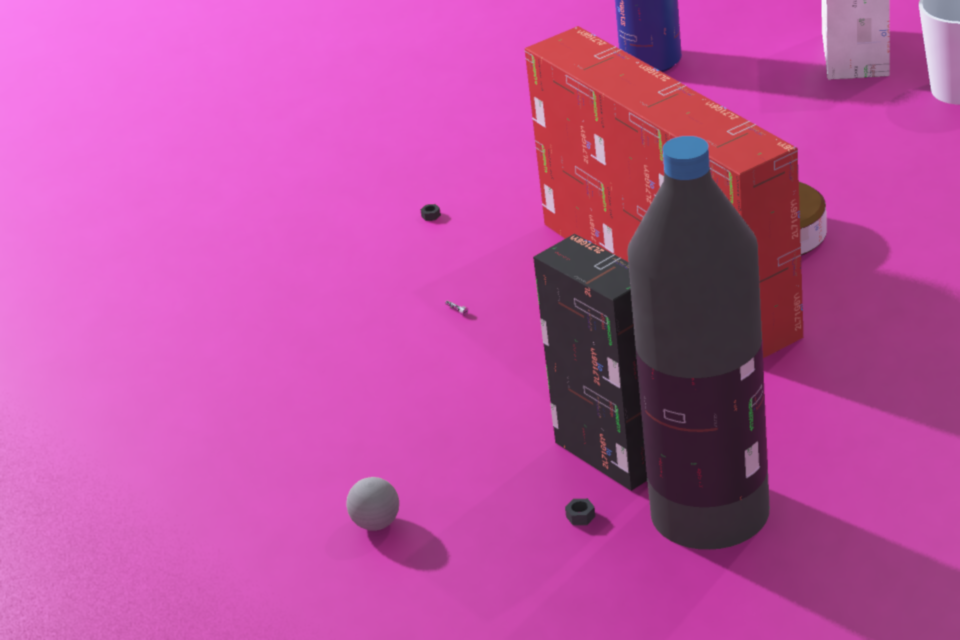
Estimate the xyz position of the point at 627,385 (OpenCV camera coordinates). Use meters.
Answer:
(0.107, 0.048, 1.520)

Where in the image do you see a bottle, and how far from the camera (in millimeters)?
(699, 357), 1411 millimeters

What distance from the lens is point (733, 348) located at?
141.4 centimetres

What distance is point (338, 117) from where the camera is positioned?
2.105 metres

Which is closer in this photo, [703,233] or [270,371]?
[703,233]

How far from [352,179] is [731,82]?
39.2 cm

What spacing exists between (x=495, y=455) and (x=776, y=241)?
0.277m

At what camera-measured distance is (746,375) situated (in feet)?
4.705

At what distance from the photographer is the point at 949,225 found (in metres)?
1.819

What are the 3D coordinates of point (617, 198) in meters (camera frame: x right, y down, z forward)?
(0.116, -0.102, 1.758)

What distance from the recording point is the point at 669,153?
1.365m

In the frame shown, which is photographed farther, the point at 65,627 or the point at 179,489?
the point at 179,489

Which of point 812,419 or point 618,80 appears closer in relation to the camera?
point 812,419

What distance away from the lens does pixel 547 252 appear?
1.532 metres

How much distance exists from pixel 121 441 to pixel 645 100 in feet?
1.666

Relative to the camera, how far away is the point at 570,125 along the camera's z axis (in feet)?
5.830

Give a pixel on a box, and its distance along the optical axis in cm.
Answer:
[592, 357], 152.9 cm

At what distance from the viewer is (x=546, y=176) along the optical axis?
1.852 m

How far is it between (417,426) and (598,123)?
297 millimetres
